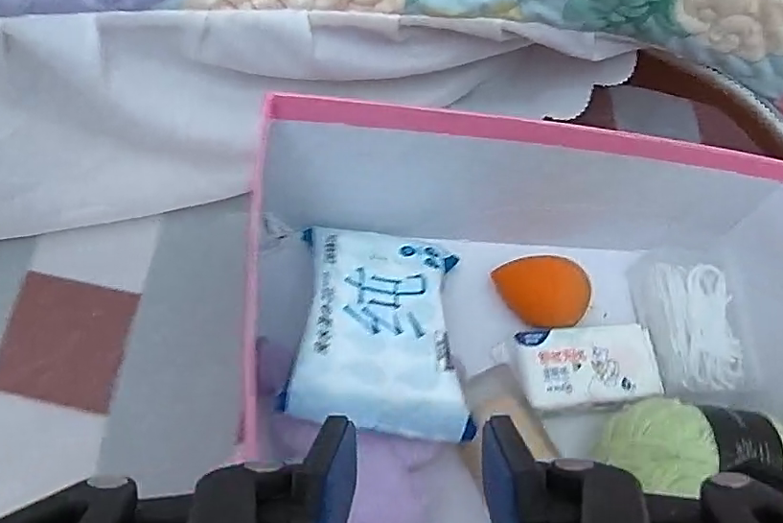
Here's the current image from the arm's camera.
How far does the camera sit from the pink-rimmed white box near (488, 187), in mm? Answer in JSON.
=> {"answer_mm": 361}
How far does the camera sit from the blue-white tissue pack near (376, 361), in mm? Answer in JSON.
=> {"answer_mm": 310}
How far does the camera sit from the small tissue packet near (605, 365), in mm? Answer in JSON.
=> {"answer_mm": 369}
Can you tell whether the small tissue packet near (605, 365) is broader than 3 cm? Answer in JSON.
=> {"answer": true}
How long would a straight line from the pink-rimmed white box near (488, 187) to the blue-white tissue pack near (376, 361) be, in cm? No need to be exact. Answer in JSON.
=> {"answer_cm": 11}
